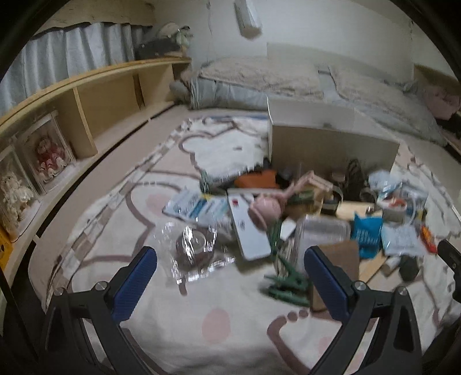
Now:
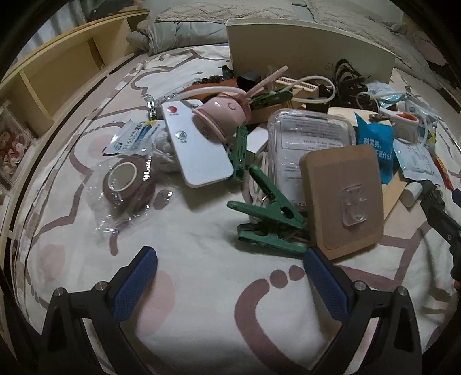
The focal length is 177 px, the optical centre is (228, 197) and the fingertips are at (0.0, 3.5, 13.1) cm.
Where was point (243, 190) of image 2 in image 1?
[274, 263]
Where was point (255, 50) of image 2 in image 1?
[291, 147]
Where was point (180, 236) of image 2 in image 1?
[233, 288]
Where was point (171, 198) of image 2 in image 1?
[226, 262]
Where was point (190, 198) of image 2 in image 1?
[239, 264]
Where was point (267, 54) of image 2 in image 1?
[299, 150]
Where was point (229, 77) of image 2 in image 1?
[268, 167]
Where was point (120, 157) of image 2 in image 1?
[184, 222]
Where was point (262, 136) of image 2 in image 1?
[290, 226]
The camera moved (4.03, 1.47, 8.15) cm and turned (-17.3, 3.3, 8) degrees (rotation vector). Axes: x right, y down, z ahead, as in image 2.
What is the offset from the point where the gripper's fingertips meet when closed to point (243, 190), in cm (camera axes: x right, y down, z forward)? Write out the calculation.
Same point in image 1: (274, 263)
Lens distortion: too large to triangulate
Depth by eye ≈ 14.2 cm
Right of the camera = (x − centre x) × depth / focal length = (243 − 228) × 14.2 / 177 = 1.2 cm
Down from the camera = (y − centre y) × depth / focal length = (190 − 197) × 14.2 / 177 = -0.6 cm
Offset = (right, down, depth) − fingertips = (1.2, -0.6, 14.2) − (0.0, 3.5, 13.1) = (1.2, -4.1, 1.1) cm
Between the fingers? no
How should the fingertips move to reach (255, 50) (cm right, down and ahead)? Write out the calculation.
Same point in image 1: (291, 147)
Lens distortion: too large to triangulate
Depth by eye ≈ 18.5 cm
Right of the camera ≈ 3.8 cm
Down from the camera ≈ -20.9 cm
Offset = (right, down, depth) − fingertips = (3.8, -20.9, 18.5) − (0.0, 3.5, 13.1) = (3.8, -24.4, 5.4) cm
Between the fingers? no
